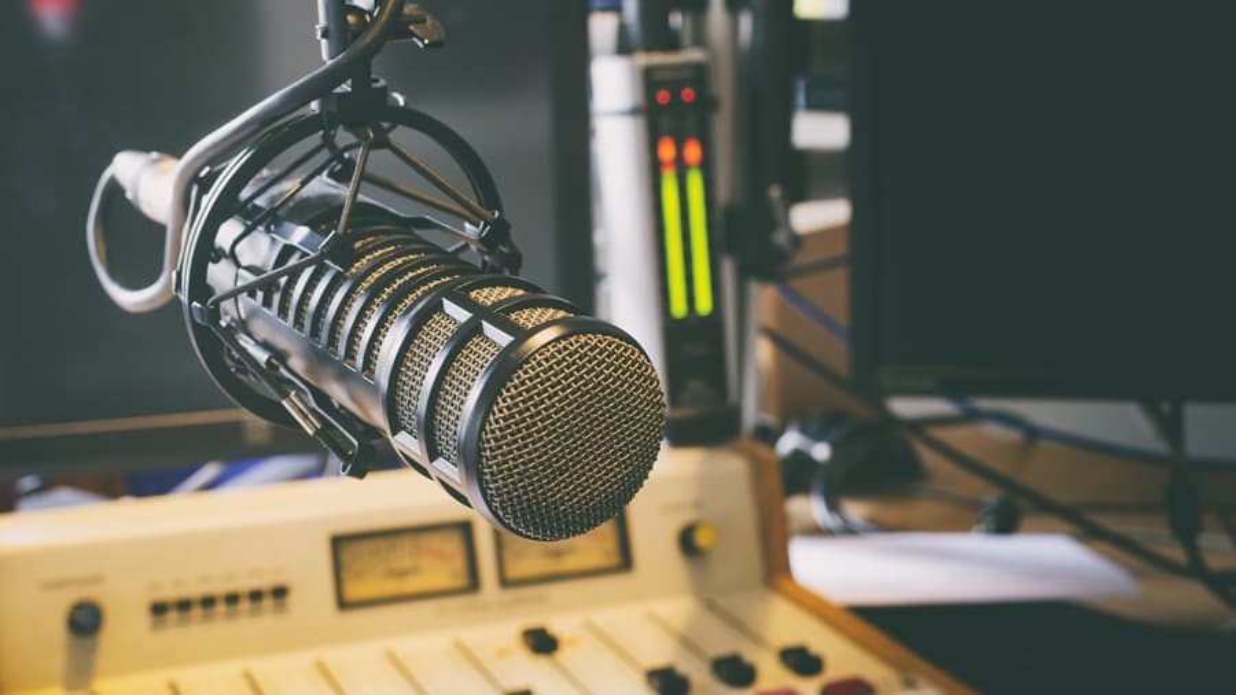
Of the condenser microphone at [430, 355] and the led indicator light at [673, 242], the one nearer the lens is the condenser microphone.
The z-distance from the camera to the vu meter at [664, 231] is 104.7 cm.
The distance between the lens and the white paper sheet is 107.7 cm.
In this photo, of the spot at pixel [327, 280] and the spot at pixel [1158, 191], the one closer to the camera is the spot at pixel [327, 280].
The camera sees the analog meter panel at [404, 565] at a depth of 96.1 cm.
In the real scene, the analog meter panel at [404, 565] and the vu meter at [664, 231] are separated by 23.1 cm, point to point.
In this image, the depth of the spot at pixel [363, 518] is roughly 95.0 cm.
